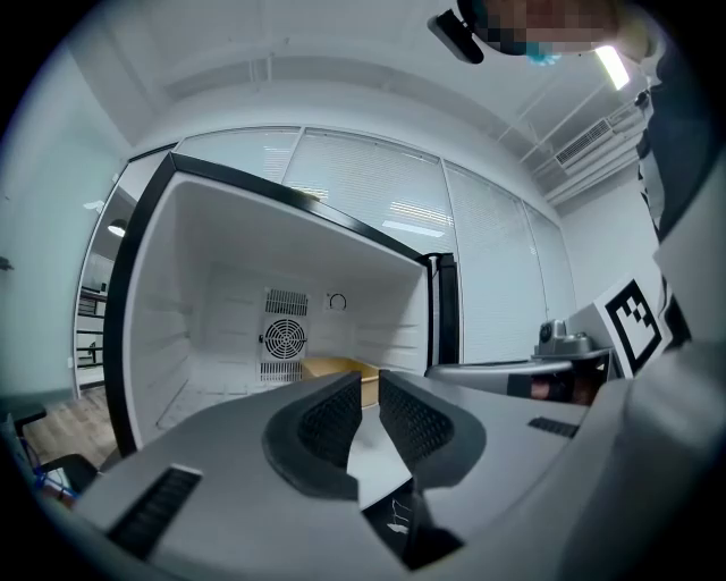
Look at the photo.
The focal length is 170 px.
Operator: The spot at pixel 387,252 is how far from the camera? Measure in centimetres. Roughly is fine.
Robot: 25 centimetres, roughly.
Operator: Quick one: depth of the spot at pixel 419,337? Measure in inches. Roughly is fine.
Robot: 12 inches or so.
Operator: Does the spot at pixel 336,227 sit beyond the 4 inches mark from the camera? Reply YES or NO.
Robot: YES.
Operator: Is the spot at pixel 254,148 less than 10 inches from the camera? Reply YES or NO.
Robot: NO.
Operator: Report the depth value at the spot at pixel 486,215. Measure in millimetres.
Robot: The spot at pixel 486,215 sits about 1126 millimetres away.
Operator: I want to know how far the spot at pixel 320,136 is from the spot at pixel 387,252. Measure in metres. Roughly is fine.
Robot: Best guess: 1.29 metres.
